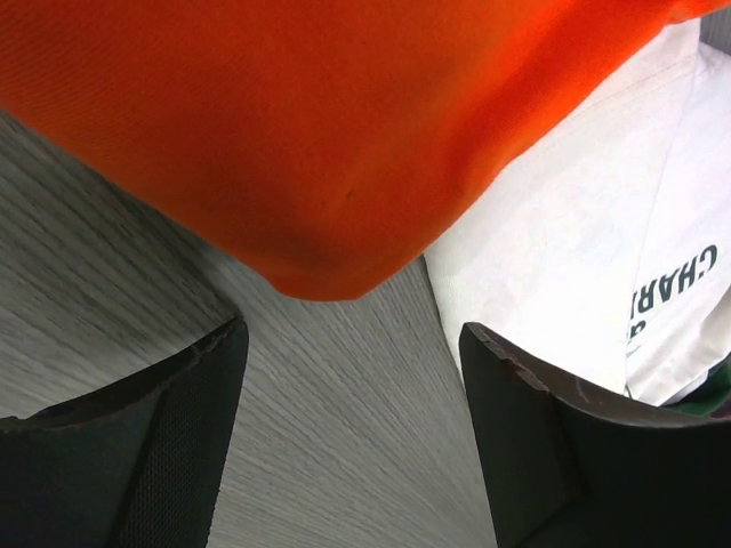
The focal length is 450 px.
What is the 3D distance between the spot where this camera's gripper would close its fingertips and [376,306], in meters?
0.032

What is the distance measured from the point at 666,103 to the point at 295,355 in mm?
202

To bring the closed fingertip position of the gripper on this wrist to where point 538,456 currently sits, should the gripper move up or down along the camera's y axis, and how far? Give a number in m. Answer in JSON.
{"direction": "down", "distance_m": 0.017}

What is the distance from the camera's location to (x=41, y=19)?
4.9 cm

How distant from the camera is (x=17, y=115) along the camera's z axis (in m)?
0.065

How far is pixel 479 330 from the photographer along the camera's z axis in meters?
0.134

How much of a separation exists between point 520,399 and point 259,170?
0.071m

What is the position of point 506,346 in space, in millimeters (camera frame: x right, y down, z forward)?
(37, 18, 118)

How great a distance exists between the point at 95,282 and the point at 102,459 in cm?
7.1

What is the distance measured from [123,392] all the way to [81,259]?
49 mm

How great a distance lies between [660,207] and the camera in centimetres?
25.7

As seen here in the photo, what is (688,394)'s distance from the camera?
1.555 ft

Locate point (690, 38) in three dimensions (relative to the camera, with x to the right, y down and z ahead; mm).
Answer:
(134, -99, 184)

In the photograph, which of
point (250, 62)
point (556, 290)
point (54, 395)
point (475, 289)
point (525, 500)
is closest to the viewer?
point (250, 62)

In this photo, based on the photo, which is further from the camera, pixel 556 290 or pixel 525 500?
pixel 556 290

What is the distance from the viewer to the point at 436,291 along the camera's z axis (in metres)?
0.192

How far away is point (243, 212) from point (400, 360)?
0.141 metres

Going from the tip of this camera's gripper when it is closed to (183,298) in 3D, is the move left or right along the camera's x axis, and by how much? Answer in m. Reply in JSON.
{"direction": "left", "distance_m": 0.052}

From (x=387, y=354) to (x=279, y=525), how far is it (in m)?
0.114

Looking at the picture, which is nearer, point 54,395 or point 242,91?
point 242,91

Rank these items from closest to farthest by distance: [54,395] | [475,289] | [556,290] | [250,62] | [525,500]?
[250,62] < [525,500] < [54,395] < [475,289] < [556,290]

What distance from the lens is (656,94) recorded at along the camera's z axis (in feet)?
0.646

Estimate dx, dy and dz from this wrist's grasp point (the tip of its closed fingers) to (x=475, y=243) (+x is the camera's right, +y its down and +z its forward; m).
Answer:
(0.049, -0.032, 0.039)

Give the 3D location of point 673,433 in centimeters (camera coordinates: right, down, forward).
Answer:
(3.5, 1.8, 5.1)

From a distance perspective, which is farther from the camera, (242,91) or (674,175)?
(674,175)

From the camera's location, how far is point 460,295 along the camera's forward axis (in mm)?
202

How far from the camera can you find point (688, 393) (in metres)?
0.472
